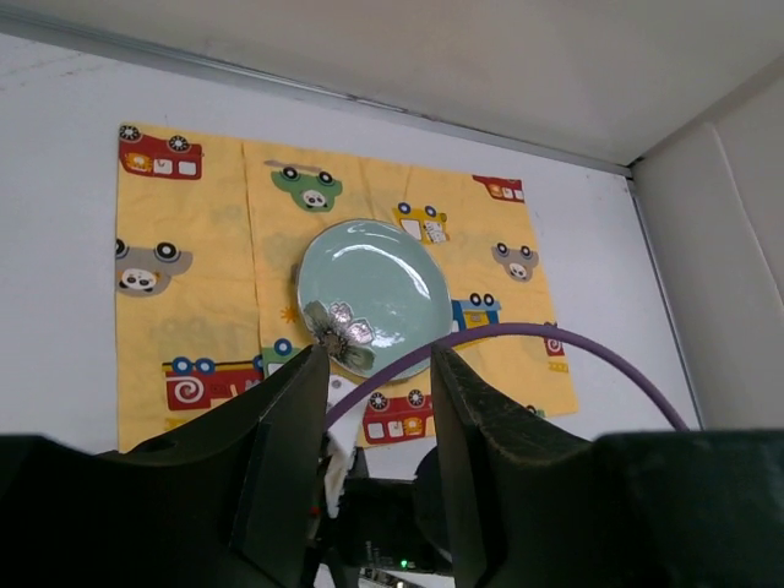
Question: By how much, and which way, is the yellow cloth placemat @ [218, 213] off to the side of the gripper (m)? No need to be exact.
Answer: 0.18 m left.

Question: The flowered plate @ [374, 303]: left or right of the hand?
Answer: Left.

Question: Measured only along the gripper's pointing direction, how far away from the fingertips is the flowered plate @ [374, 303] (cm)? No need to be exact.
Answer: Approximately 27 cm.

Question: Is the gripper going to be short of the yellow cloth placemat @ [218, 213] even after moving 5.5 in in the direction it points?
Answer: Yes.

